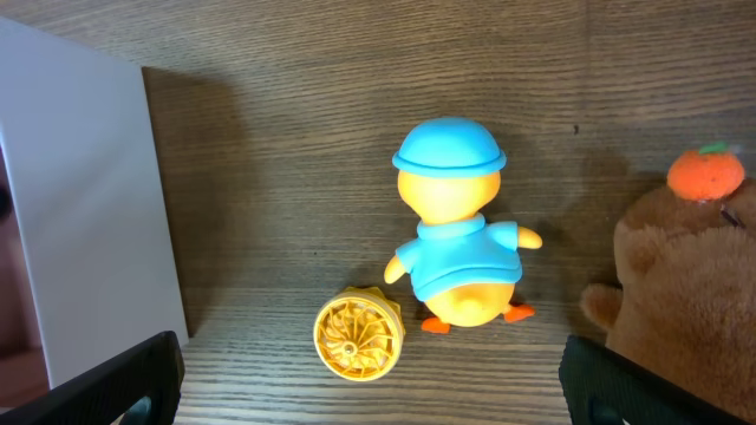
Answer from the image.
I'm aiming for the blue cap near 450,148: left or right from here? Right
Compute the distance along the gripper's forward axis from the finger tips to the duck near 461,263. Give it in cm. 7.9 centimeters
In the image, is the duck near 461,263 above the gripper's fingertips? Yes
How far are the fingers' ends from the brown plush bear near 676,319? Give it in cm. 12.7 centimeters
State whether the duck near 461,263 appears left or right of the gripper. Right
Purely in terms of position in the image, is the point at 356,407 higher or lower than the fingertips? Lower
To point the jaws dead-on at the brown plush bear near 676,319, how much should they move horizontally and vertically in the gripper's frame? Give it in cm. Right: 11.6 centimeters; down: 2.7 centimeters
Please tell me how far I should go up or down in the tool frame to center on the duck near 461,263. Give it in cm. Down: 2.4 centimeters
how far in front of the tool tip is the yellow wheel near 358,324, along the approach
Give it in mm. 96 millimeters
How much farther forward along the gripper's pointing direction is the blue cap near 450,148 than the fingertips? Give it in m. 0.097 meters
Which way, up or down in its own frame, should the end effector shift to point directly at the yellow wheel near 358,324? Down
